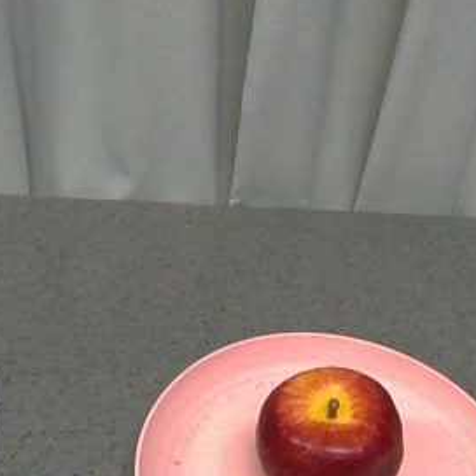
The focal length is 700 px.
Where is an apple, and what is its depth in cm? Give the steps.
Location: (328, 426)
Edge pixels: (267, 473), (397, 408)
Span in pixels = sqrt((397 - 267)**2 + (473 - 408)**2) = 145 px
Real span ~ 7.8 cm
Depth = focal length * real span / span in pixels = 700 * 7.8 / 145 = 37.7 cm
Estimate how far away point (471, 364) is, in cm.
52.6
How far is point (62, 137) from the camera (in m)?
0.69
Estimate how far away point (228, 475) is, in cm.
41.8
